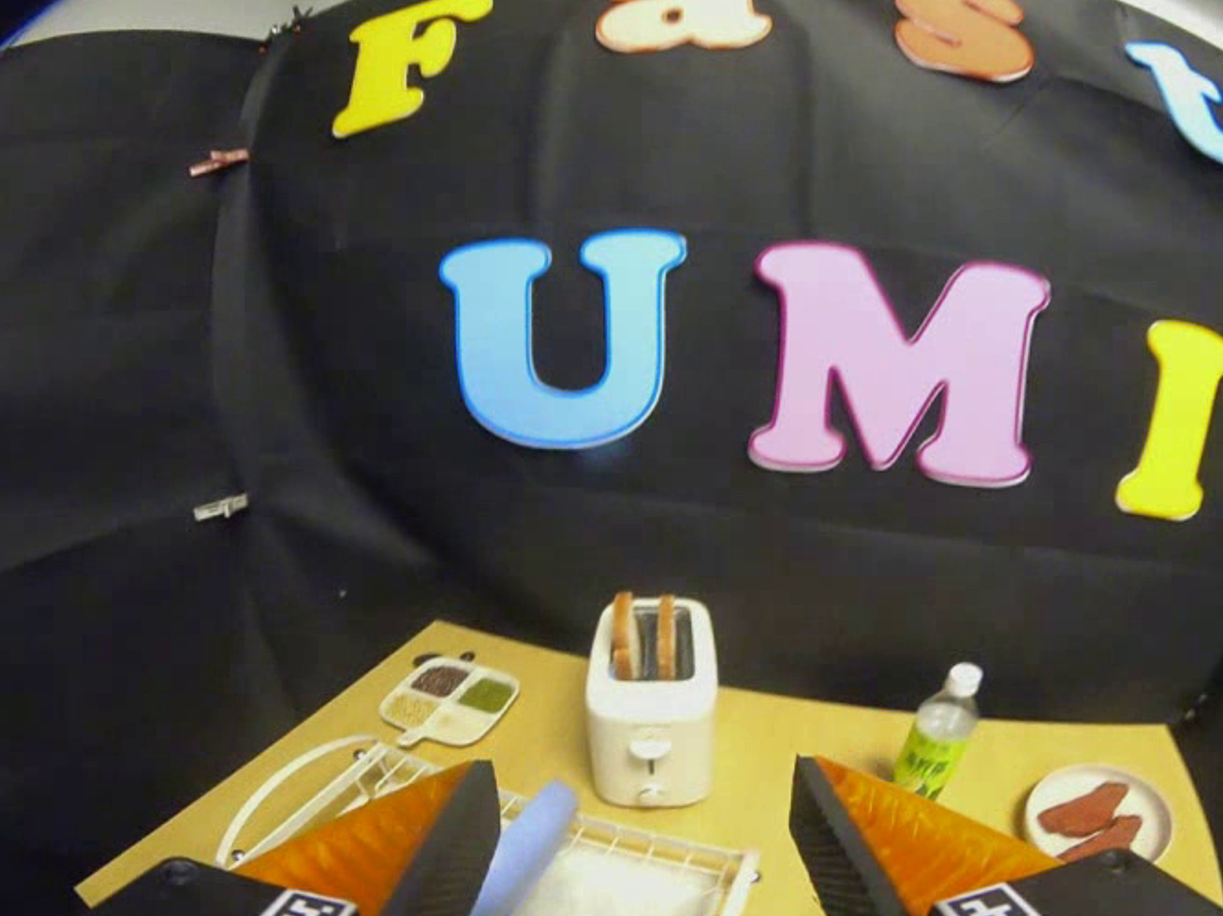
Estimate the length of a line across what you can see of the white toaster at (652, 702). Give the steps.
True size ≈ 11.3 cm
Edge pixels: (585, 702), (714, 702)
Size in pixels = 714 − 585 = 129 px
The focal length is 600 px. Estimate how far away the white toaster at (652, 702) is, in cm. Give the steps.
Distance = focal length × true size / size in pixels = 600 × 11.3 / 129 = 52.6 cm
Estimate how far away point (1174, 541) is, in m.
0.598
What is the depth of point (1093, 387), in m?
0.573
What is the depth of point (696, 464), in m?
0.749
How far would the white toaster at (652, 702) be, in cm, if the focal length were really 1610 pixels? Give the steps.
Distance = focal length × true size / size in pixels = 1610 × 11.3 / 129 = 141.0 cm
